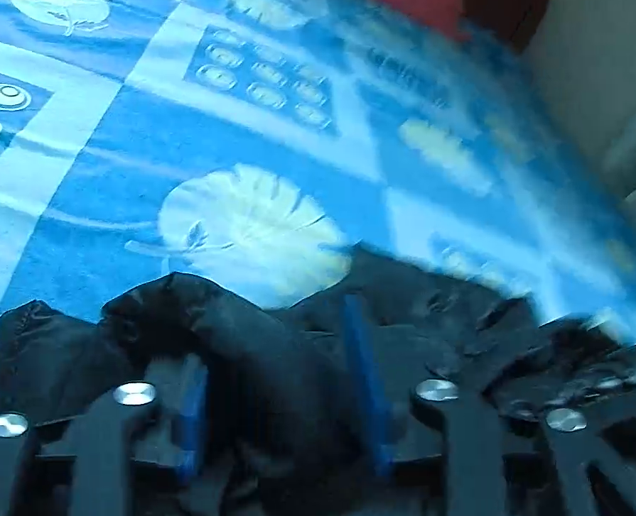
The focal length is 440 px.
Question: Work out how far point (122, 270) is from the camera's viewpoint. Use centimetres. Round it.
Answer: Approximately 21 cm.

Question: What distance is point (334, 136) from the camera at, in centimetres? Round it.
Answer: Estimated at 40 cm.

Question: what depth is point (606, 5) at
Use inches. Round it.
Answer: Looks like 40 in.

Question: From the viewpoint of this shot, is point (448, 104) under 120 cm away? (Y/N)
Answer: Y

